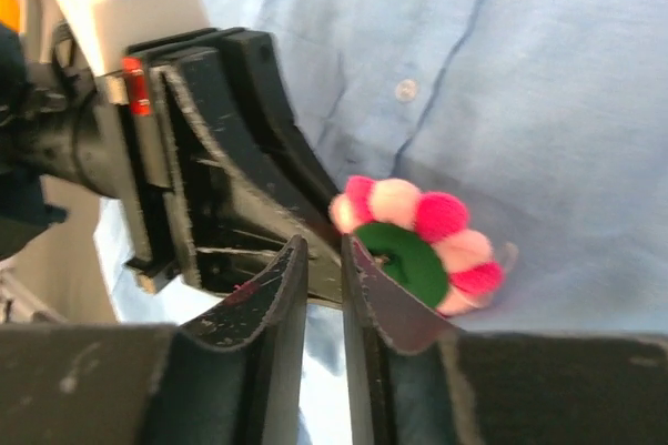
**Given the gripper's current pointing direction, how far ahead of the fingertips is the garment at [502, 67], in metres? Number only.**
0.081

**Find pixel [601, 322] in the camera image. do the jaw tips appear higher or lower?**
higher

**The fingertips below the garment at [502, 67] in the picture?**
yes

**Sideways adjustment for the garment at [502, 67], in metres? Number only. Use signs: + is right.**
0.077

